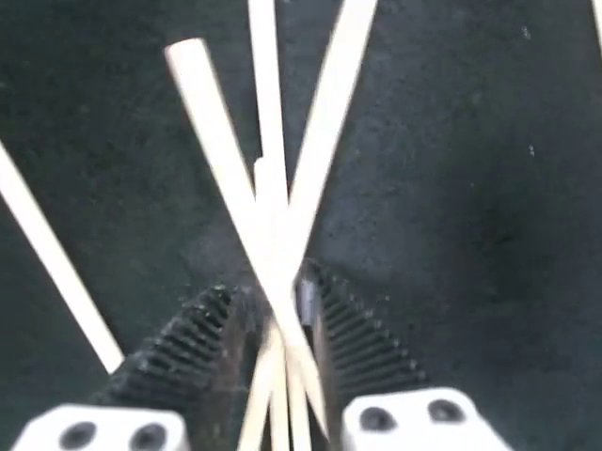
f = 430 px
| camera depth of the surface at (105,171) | 12 cm |
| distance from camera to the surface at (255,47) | 11 cm |
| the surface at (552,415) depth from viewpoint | 15 cm |
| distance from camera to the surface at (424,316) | 14 cm |
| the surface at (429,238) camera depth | 13 cm |
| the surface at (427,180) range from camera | 12 cm |
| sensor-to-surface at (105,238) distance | 12 cm |
